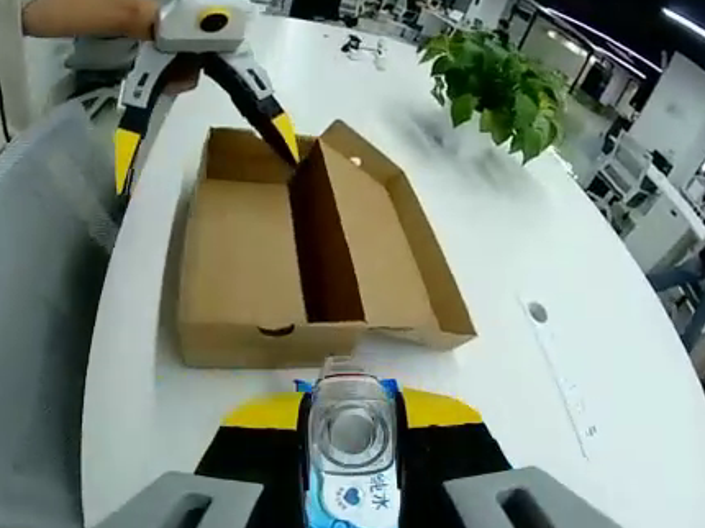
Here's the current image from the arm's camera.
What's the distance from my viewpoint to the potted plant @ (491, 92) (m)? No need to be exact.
approx. 0.60 meters
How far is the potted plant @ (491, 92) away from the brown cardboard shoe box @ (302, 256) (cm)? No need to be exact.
approx. 51 centimeters
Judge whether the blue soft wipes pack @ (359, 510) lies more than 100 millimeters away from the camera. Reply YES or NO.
YES
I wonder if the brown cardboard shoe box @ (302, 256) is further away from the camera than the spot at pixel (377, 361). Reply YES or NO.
YES
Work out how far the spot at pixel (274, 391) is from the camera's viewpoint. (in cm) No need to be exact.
approx. 31 centimeters
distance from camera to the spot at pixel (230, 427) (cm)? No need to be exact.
approx. 8 centimeters
